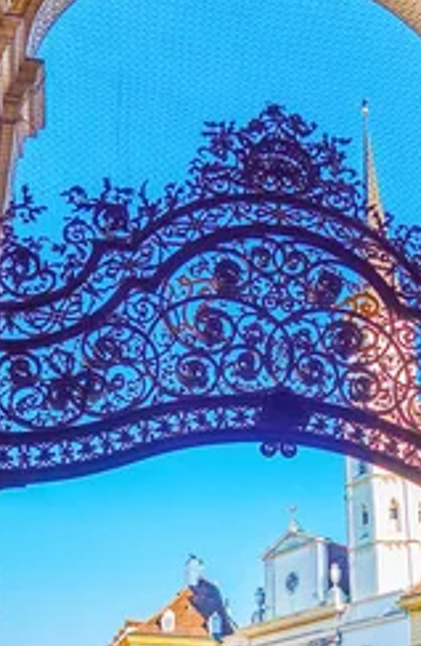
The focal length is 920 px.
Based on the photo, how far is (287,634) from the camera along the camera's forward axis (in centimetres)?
4629

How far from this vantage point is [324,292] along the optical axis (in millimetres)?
7313

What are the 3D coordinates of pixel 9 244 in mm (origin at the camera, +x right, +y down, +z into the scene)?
(-1490, -547, 7196)

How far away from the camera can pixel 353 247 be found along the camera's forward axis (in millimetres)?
7705

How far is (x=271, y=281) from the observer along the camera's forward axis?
24.0 ft

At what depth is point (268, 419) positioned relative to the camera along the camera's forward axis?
264 inches

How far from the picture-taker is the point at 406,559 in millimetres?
46607

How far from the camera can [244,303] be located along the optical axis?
7.15m

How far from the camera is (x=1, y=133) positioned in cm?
790

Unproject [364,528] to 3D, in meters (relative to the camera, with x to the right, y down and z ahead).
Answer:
(8.40, 11.22, 48.54)

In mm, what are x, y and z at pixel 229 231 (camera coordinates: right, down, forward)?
(162, -689, 7423)

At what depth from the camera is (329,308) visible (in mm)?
7208

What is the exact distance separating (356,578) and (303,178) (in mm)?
42859

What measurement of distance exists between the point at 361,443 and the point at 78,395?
2.07 meters
